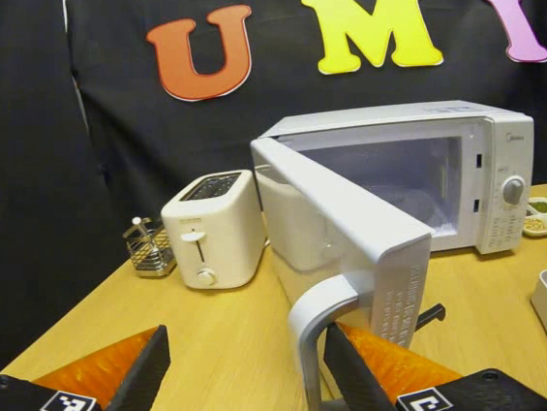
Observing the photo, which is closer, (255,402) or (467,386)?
(467,386)

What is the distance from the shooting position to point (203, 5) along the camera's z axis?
2.211 feet

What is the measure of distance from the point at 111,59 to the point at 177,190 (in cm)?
50.2

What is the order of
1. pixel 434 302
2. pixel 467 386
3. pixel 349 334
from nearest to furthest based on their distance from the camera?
1. pixel 467 386
2. pixel 349 334
3. pixel 434 302

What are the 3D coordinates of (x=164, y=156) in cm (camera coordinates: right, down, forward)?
(-31.3, -16.0, 83.8)

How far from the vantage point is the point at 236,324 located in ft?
1.299

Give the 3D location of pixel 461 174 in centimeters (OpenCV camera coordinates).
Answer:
(28.1, -5.0, 40.0)

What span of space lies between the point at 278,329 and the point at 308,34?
76.6cm

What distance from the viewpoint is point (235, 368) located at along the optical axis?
0.315 meters

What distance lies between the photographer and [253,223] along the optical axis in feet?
1.714

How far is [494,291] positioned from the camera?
0.346 metres

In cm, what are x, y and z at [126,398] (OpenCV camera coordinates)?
(-4.8, 7.5, 7.7)

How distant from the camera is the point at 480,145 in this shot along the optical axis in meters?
0.366

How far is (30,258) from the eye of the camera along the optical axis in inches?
24.75

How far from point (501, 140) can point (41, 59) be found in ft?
3.486

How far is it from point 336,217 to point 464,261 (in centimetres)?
40.4

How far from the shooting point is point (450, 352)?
0.901 ft

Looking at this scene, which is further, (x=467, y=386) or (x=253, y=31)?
(x=253, y=31)

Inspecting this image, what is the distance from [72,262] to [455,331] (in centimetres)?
91.6

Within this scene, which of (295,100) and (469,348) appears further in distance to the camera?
(295,100)

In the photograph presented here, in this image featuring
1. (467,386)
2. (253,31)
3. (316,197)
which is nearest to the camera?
(467,386)

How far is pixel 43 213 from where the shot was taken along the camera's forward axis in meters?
0.665

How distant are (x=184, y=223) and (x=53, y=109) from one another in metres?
0.634
